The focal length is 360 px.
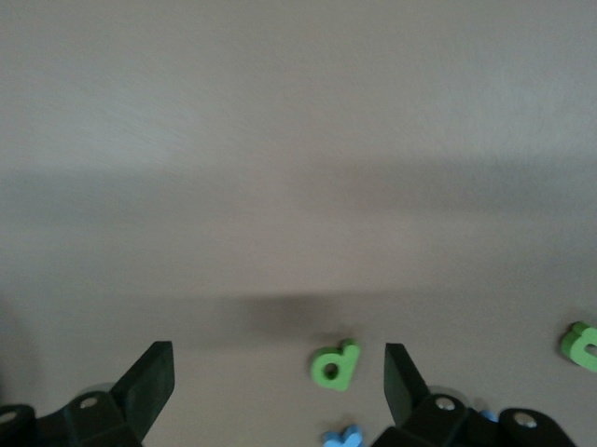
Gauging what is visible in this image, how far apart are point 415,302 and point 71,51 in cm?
24.1

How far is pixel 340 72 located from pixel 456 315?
15.7 cm

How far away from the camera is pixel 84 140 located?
205 millimetres

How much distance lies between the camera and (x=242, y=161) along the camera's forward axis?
204 mm

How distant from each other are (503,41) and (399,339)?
176 millimetres

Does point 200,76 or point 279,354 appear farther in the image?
point 279,354

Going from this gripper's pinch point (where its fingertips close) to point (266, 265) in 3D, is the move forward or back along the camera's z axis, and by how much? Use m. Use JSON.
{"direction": "forward", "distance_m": 0.051}

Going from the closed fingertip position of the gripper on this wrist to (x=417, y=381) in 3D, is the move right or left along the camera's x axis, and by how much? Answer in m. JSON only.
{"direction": "right", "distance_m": 0.049}

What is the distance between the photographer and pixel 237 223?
0.211 m

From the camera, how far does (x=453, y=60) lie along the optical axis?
0.623ft

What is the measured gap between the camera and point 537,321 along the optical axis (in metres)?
0.217

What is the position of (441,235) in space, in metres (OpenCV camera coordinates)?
(0.081, 0.004, 0.209)

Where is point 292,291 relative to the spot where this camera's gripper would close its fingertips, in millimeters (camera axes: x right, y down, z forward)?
(5, -23, 54)

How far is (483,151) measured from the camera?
198 millimetres

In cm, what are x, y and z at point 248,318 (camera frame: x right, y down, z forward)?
(-3.3, 5.6, 22.3)

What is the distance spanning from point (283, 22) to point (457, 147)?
0.115m

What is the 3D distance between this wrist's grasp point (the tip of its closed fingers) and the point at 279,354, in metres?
0.065

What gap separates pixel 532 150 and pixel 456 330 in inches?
4.43

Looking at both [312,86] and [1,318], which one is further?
[1,318]

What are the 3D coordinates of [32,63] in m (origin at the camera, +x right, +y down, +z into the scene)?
(-0.148, -0.090, 0.198)

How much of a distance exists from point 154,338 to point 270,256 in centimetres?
9.3

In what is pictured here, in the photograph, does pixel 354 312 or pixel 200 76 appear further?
pixel 354 312

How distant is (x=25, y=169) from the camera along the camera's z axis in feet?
0.687

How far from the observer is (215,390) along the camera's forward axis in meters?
0.233

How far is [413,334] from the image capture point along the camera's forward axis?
222 millimetres
